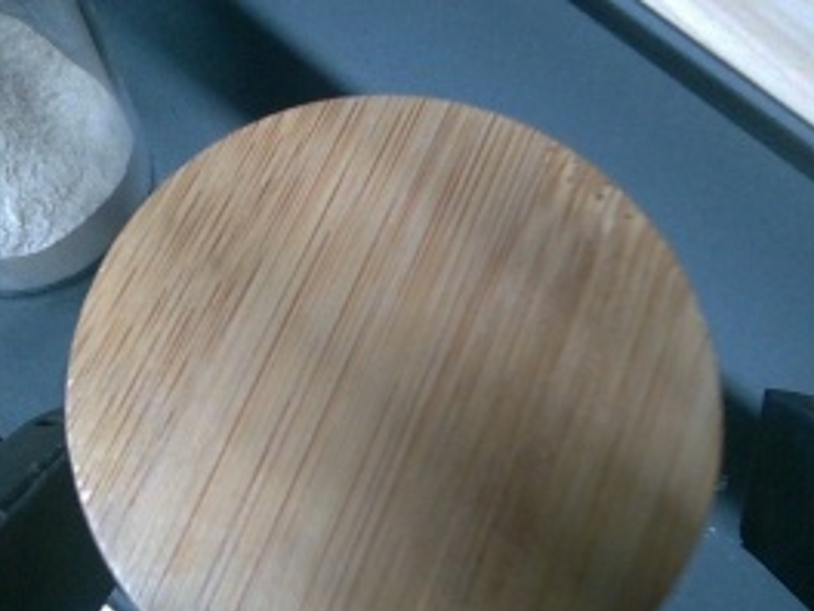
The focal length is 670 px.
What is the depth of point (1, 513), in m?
0.06
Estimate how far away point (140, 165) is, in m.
0.15
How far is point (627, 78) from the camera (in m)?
0.18
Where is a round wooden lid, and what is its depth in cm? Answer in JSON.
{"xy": [396, 396], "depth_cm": 7.0}
